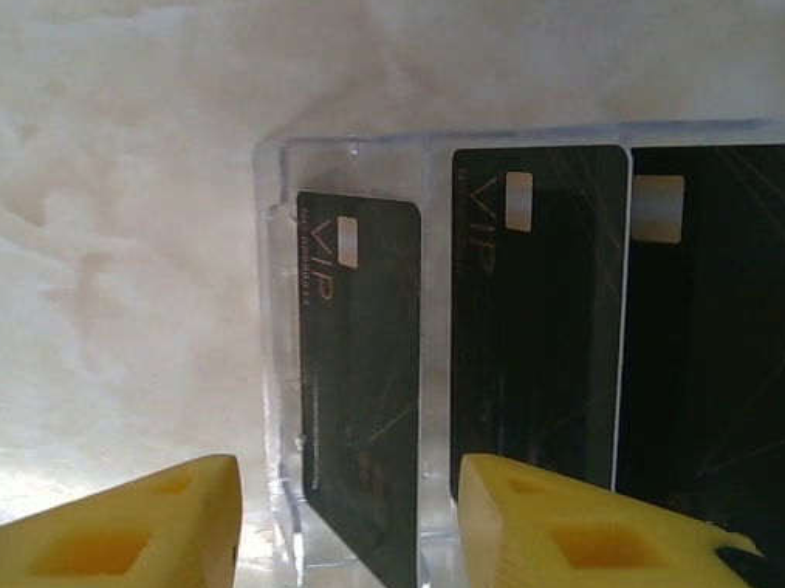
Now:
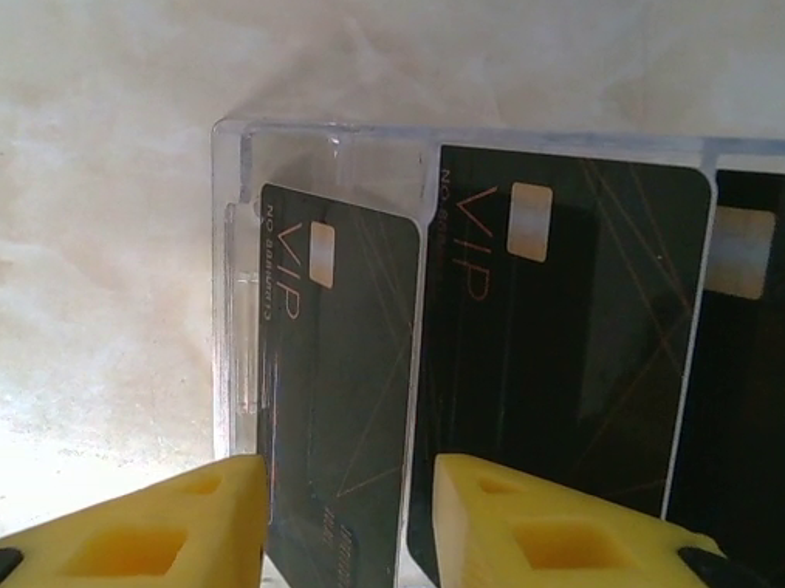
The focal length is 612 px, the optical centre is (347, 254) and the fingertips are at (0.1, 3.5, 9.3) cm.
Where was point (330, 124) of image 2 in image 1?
[351, 136]
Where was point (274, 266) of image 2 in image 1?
[310, 259]
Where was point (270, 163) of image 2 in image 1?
[303, 172]
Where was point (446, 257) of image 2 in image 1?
[465, 239]
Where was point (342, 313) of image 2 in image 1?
[367, 288]
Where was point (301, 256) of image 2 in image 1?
[330, 245]
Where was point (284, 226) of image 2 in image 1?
[316, 224]
